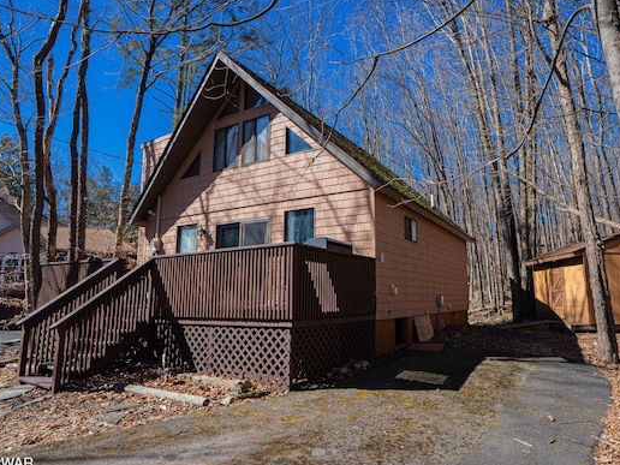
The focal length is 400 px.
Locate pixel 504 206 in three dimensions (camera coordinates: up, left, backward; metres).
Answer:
(1.05, -7.70, -15.63)

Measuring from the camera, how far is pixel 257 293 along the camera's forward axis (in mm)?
7000

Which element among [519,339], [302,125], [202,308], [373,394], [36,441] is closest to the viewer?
[36,441]

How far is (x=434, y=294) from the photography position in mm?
12556

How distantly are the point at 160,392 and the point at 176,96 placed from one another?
14590 mm

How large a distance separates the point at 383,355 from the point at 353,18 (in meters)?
7.05

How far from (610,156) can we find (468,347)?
1433cm

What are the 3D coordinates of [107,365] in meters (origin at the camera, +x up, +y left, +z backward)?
(-2.41, 3.65, -7.49)

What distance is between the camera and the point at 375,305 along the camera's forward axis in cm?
907

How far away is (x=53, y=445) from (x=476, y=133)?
16999 millimetres

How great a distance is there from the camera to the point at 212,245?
11.4 m

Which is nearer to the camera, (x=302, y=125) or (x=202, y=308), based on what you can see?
(x=202, y=308)

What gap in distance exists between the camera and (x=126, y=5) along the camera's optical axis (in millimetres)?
6087

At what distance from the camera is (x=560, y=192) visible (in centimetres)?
2187

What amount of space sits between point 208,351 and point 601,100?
466 inches

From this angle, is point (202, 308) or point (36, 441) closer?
point (36, 441)

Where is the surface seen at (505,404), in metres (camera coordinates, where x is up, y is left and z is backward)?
(-2.51, -2.86, -5.78)

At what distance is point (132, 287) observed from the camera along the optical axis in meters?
8.12

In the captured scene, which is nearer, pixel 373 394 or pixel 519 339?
pixel 373 394

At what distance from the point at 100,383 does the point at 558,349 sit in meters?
10.8

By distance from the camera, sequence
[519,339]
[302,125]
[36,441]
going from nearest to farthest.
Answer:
[36,441] < [302,125] < [519,339]

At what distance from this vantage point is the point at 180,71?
1708 cm

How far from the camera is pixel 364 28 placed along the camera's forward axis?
6.04 meters
